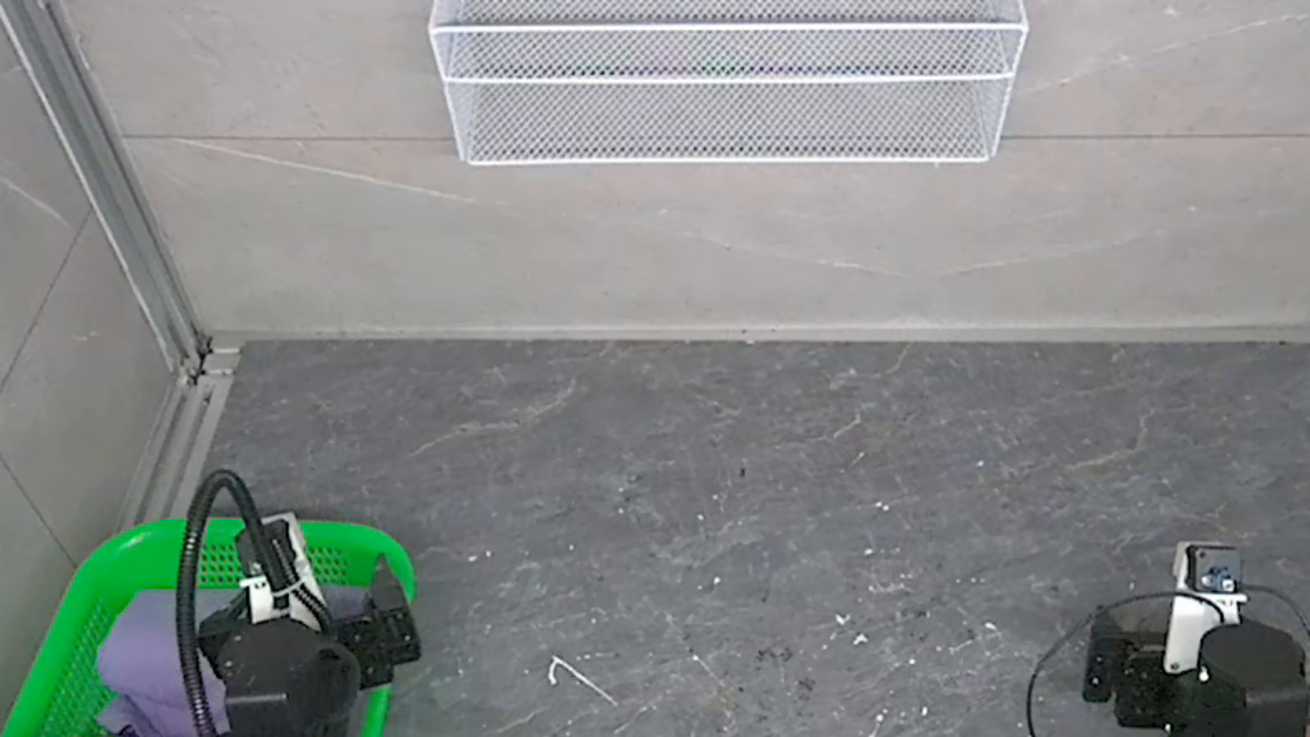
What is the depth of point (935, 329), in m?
1.267
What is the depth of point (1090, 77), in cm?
104.2
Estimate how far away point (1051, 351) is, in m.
1.226
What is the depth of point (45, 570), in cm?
99.9
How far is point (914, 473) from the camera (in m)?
1.126
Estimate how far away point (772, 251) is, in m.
1.188
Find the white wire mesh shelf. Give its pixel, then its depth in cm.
(811, 63), 89.9 cm
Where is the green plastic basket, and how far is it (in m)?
(60, 686), 0.901 m
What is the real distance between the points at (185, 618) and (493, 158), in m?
0.449
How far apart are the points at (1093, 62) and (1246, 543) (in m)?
0.444
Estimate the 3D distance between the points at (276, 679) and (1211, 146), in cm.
90.0
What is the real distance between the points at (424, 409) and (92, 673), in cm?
37.8
